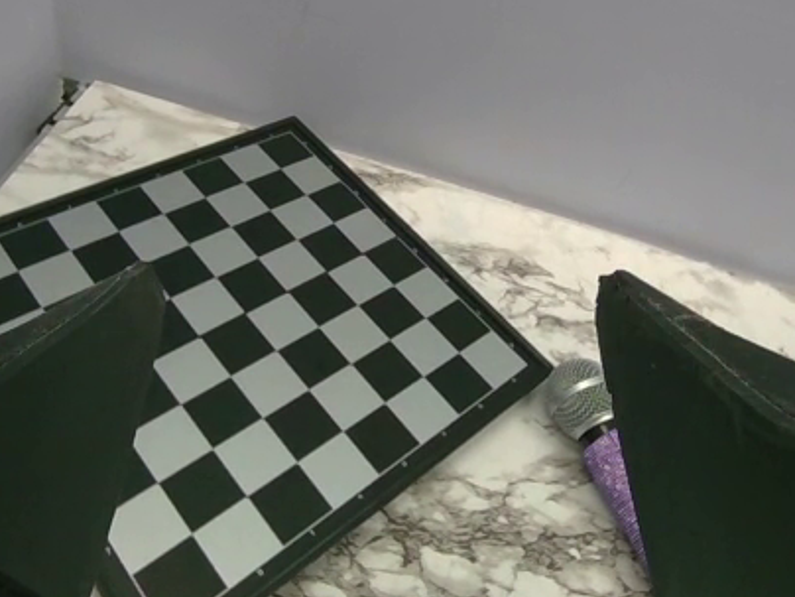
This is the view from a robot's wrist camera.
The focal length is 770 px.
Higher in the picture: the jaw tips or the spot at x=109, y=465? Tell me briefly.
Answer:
The jaw tips are higher in the picture.
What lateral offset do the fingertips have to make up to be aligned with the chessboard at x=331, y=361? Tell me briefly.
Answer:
Close to 0.045 m left.
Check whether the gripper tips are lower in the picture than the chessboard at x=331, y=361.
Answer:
No.
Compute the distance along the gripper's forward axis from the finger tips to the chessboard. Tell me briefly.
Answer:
0.164 m along the approach axis.
